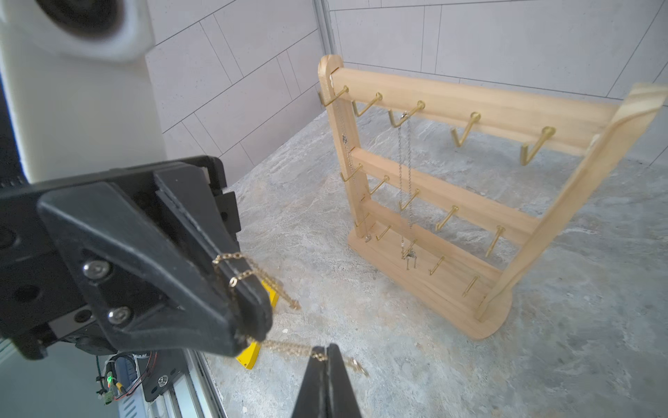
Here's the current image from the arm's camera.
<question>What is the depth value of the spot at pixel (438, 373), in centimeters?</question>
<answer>About 30.4 cm from the camera.</answer>
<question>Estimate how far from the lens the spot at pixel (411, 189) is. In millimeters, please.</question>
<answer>257 mm.</answer>
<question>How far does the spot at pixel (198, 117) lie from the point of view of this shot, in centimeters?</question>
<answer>Close to 61.8 cm.</answer>
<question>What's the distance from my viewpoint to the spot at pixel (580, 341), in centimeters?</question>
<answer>Its depth is about 28.0 cm.</answer>
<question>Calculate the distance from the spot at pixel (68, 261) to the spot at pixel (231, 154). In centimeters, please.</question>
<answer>Straight line: 67.9 cm.</answer>
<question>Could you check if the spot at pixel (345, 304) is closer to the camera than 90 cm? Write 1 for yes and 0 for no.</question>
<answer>1</answer>
